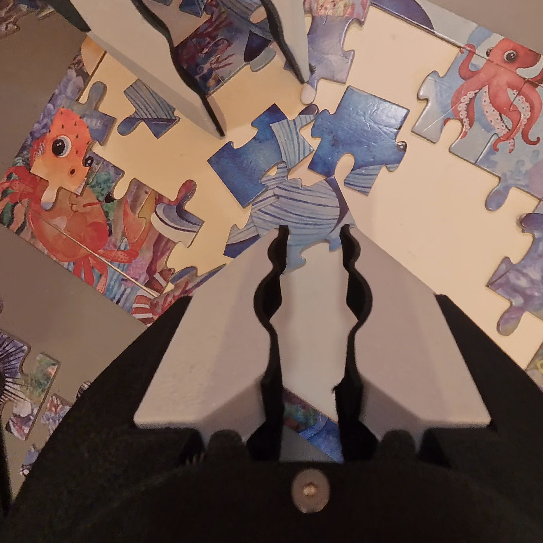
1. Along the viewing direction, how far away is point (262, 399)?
It's roughly 2.8 inches from the lens.
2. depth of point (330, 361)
About 6.4 inches.
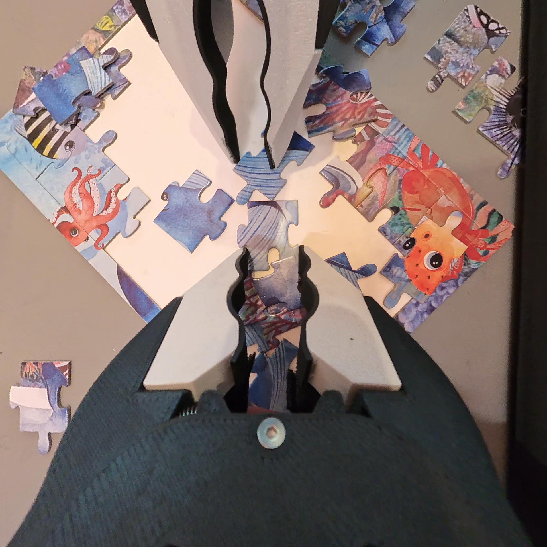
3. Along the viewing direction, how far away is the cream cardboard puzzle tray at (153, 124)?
It's roughly 6.3 inches from the lens.
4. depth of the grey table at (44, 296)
About 6.3 inches.
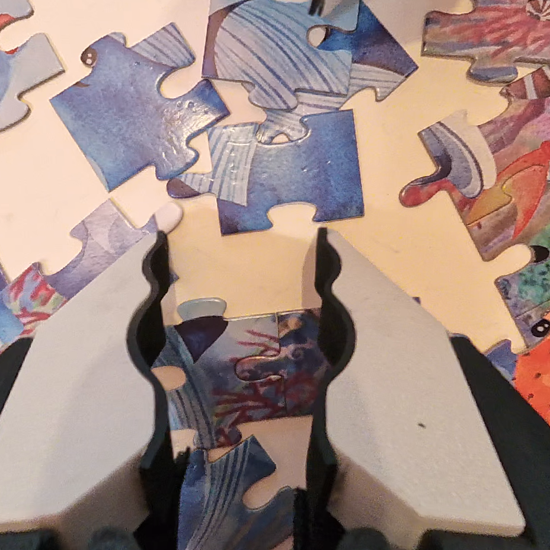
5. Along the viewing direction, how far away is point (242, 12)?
It's roughly 6.1 inches from the lens.
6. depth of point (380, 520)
About 2.6 inches.
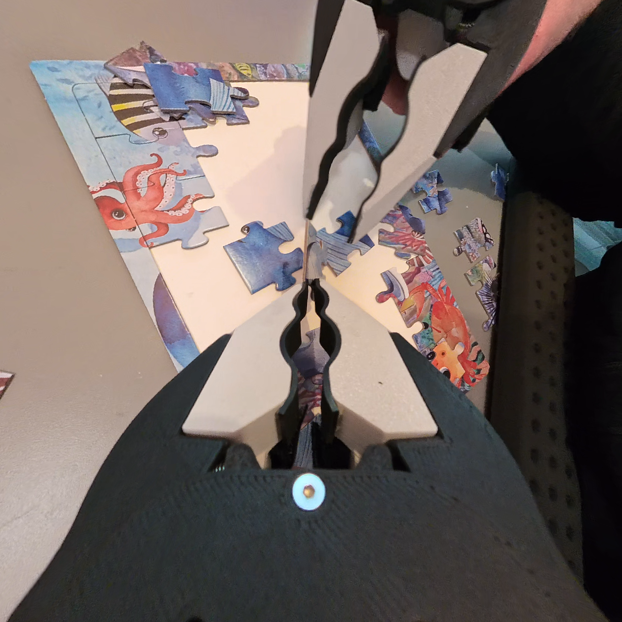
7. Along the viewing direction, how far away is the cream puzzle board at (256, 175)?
It's roughly 7.1 inches from the lens.
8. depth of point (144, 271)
About 5.6 inches.
